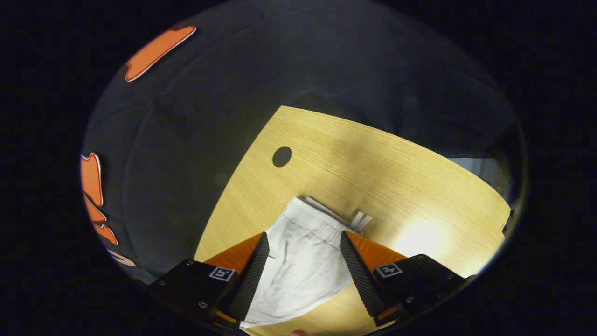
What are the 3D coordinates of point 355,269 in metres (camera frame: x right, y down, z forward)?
(0.044, 0.072, 0.089)

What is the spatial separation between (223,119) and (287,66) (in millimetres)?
260

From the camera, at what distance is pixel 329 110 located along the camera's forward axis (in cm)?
50.2

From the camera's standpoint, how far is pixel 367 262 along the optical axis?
8.0 cm

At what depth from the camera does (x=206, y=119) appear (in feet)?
0.99

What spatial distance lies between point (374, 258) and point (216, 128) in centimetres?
42.7

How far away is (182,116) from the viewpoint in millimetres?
248

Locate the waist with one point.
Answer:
(313, 216)

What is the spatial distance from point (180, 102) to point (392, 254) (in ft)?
1.44

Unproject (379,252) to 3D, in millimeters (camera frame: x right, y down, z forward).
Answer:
(61, 58, 88)

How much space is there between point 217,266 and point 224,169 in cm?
42.5

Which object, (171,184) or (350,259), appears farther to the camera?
(171,184)

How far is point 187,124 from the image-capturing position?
0.27 metres

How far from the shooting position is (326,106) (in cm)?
49.9

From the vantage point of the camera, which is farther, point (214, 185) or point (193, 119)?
point (214, 185)

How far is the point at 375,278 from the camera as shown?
0.206ft

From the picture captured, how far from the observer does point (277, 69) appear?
31.8 cm
